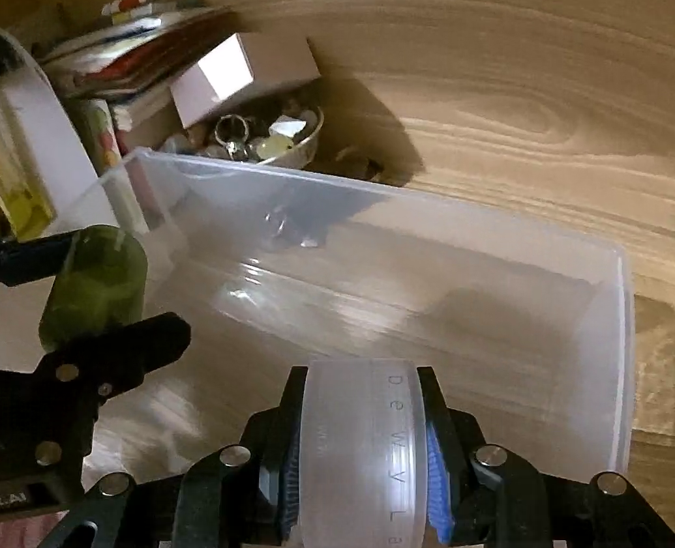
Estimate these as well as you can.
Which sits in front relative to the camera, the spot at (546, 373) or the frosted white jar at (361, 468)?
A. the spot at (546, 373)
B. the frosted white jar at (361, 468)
B
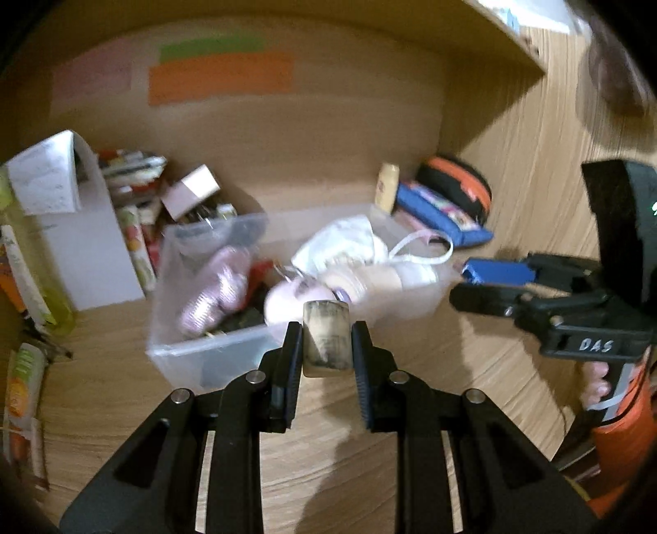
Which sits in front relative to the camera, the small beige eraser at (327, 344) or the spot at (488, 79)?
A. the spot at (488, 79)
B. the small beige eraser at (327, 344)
B
